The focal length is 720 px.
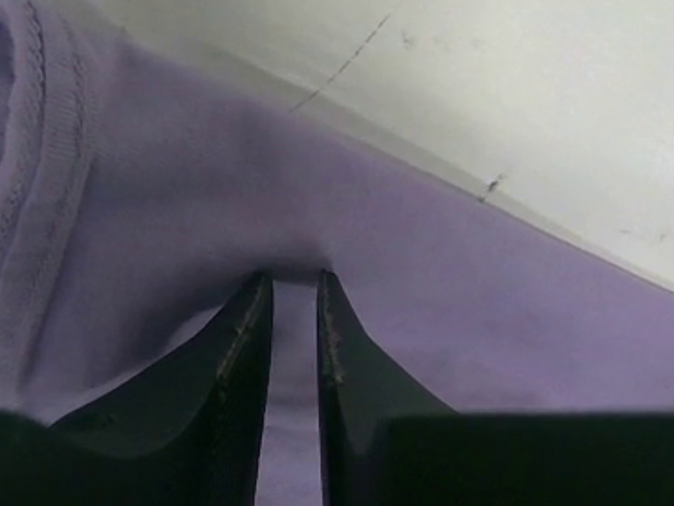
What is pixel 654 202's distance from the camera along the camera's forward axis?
200mm

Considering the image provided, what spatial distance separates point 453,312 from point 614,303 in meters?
0.06

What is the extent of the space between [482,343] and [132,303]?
0.10m

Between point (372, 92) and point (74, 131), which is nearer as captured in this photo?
point (74, 131)

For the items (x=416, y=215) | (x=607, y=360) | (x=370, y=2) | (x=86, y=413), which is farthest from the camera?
(x=607, y=360)

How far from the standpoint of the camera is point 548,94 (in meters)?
0.17

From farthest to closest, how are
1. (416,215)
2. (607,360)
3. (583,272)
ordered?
(607,360), (583,272), (416,215)

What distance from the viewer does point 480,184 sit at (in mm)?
173

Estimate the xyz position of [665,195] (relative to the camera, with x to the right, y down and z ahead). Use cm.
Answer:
(9.1, -1.6, 20.0)

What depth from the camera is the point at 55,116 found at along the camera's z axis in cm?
11.3

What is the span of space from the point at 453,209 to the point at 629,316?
81 millimetres

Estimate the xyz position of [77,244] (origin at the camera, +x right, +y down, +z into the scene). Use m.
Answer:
(-0.046, -0.002, 0.128)

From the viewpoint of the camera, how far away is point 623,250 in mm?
206

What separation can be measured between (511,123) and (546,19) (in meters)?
0.03

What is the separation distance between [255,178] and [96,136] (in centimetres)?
3.3

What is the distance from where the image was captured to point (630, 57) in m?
0.17

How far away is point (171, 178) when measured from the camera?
5.19 inches

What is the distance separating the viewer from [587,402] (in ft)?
0.75

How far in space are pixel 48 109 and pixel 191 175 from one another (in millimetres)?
30

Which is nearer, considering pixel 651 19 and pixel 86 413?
pixel 86 413

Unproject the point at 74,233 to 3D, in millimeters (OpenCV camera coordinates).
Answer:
(-46, -3, 126)

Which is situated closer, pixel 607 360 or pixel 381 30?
pixel 381 30

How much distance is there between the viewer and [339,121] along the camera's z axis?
0.491ft
